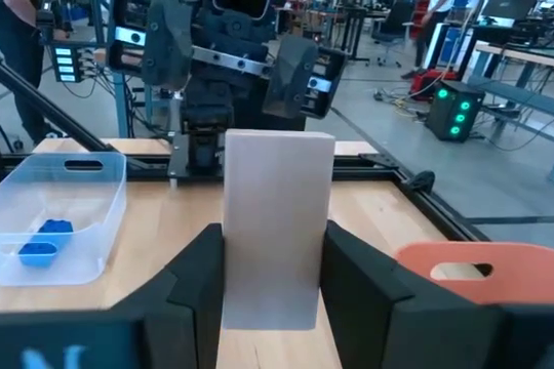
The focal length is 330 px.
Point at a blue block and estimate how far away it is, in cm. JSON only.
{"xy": [41, 249], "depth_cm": 34.8}
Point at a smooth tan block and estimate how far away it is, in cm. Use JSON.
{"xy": [278, 162], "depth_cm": 9.6}
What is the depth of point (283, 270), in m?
0.101
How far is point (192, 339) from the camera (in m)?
0.060
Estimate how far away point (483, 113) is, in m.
3.583
